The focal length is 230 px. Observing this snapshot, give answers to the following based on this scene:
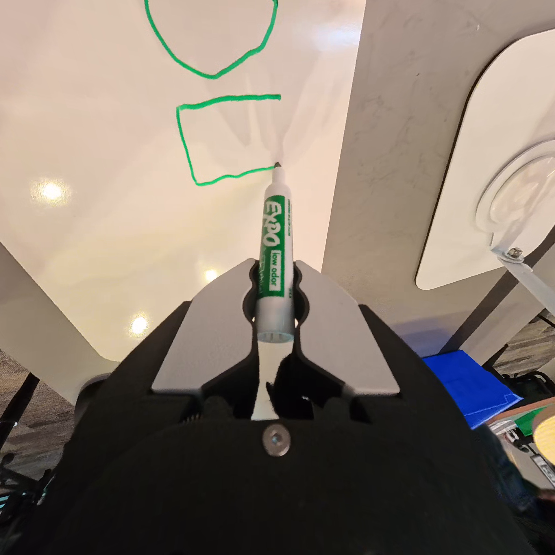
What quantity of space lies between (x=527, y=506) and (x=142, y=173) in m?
0.85

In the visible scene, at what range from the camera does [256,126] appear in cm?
14.4

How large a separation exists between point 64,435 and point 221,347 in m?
2.53

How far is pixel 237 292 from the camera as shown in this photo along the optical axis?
0.10 metres

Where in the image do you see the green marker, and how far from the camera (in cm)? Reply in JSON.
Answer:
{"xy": [275, 240], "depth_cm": 11.7}

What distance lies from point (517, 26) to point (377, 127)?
9.5 centimetres

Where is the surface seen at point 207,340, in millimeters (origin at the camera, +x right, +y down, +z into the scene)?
(-23, 21, 77)

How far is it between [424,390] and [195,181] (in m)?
0.16

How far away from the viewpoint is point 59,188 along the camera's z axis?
14.0 centimetres

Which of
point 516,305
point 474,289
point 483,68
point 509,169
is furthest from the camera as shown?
point 516,305

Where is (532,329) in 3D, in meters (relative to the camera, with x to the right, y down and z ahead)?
(2.851, 0.581, 2.609)

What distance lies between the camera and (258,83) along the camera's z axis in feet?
0.43

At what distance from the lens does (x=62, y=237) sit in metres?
0.16

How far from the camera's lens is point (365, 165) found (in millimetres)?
177

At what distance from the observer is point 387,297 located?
0.951 feet

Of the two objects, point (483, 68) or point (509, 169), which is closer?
point (483, 68)

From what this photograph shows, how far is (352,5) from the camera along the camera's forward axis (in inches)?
4.76

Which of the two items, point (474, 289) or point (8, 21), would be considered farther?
point (474, 289)
